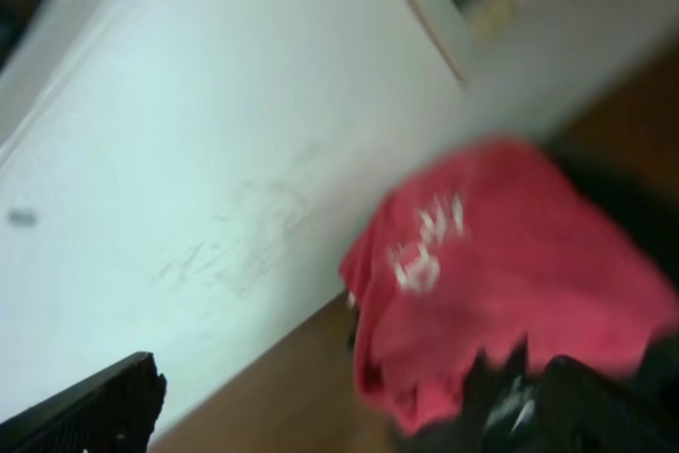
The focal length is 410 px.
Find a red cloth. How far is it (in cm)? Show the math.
Pixel: (488, 263)
Opposite edges: (360, 310), (628, 239)
Size in the image = sqrt((628 - 360)^2 + (310 - 239)^2) = 277 px
True size: about 21.5 cm
Depth = focal length * true size / size in the image = 410 * 21.5 / 277 = 31.8 cm
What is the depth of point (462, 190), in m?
0.338
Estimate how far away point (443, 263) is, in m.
0.310
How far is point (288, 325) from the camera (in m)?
0.552
